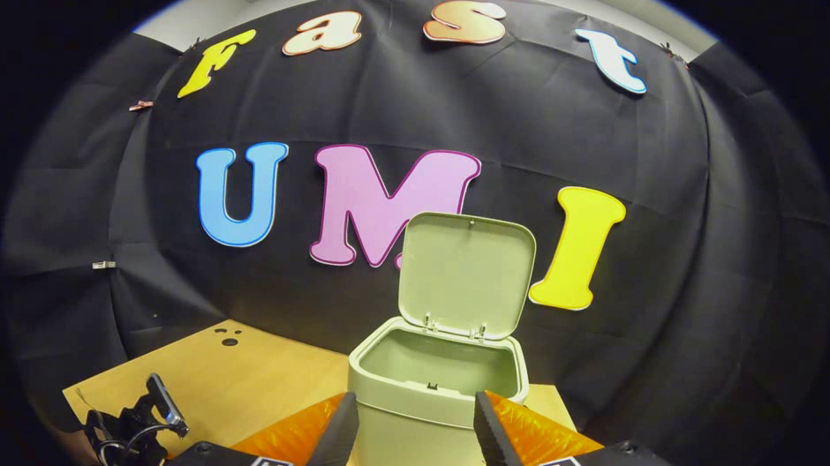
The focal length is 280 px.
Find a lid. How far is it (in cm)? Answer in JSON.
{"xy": [465, 251], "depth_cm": 40.1}
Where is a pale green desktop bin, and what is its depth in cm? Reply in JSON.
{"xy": [441, 353], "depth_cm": 46.2}
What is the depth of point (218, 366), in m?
0.56
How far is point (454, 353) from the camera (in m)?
0.46
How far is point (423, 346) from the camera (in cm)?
45.9
